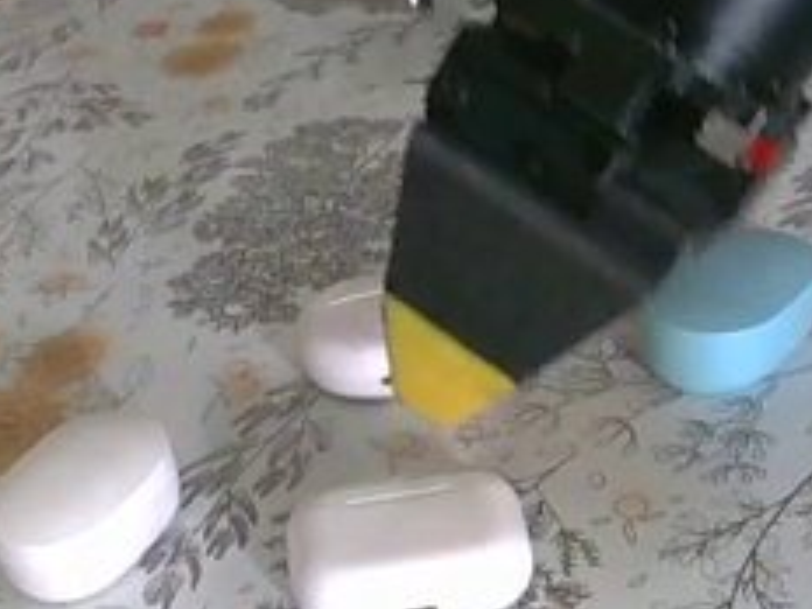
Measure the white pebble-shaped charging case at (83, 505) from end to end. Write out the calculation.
Actual size ≈ 5.8 cm
Endpoints: (9, 580), (160, 429)
Size in the image = √((160 − 9)² + (580 − 429)²) = 214 px
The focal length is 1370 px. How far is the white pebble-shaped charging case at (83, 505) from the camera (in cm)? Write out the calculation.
Distance = focal length × actual size / size in the image = 1370 × 5.8 / 214 = 37.1 cm
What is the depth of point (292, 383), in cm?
42.6
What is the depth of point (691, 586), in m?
0.332
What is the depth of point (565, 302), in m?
0.279
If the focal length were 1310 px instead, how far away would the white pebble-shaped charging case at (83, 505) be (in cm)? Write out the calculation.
Distance = focal length × actual size / size in the image = 1310 × 5.8 / 214 = 35.5 cm
